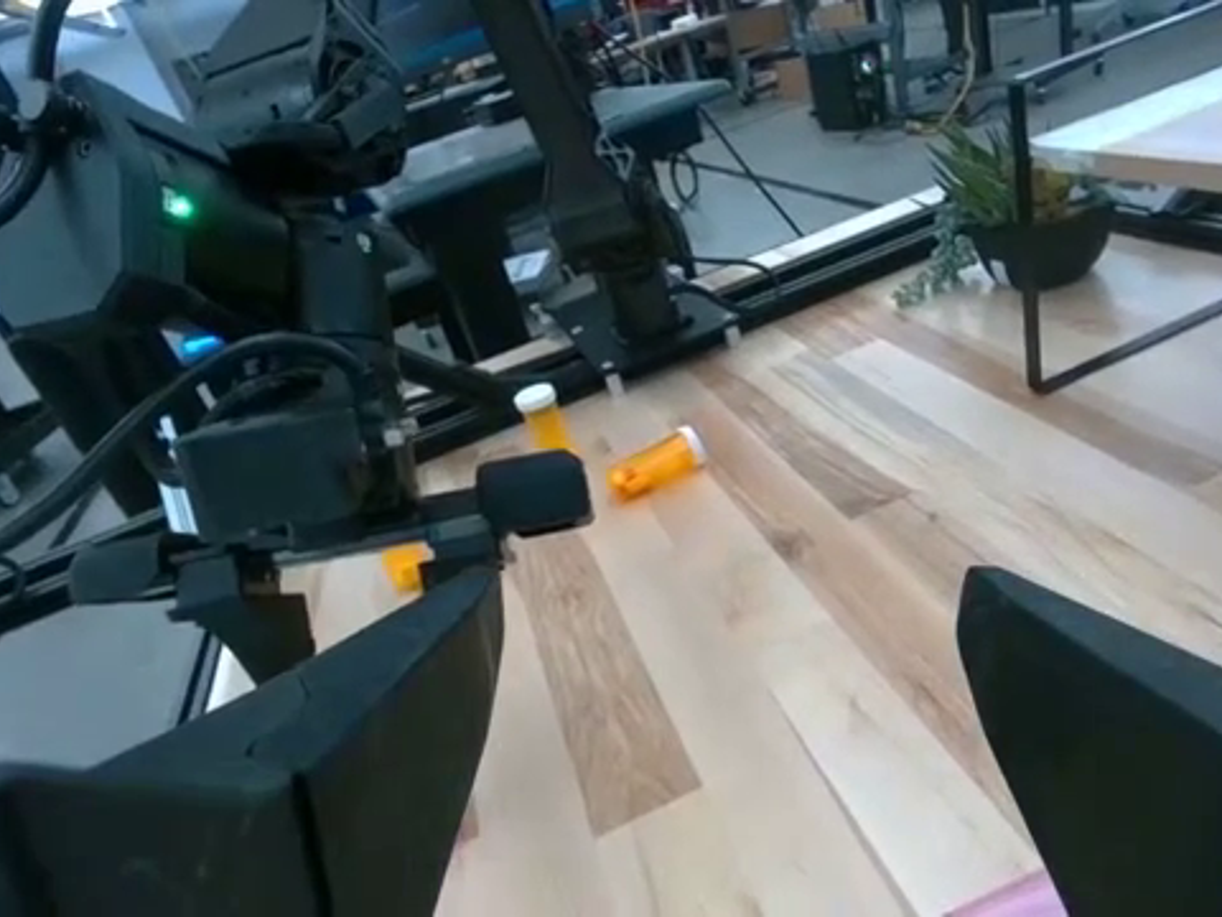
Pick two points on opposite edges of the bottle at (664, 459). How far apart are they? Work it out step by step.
Real size ≈ 6.3 cm
Edges: (612, 485), (701, 441)
Apparent size = √((701 − 612)² + (485 − 441)²) = 99 px
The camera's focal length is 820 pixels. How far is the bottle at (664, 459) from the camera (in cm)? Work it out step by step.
Depth = focal length × real size / apparent size = 820 × 6.3 / 99 = 52.2 cm
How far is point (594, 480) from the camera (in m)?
0.564
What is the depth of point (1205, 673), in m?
0.074
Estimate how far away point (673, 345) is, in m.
0.677
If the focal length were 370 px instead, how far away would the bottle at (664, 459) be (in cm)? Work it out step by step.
Depth = focal length × real size / apparent size = 370 × 6.3 / 99 = 23.5 cm
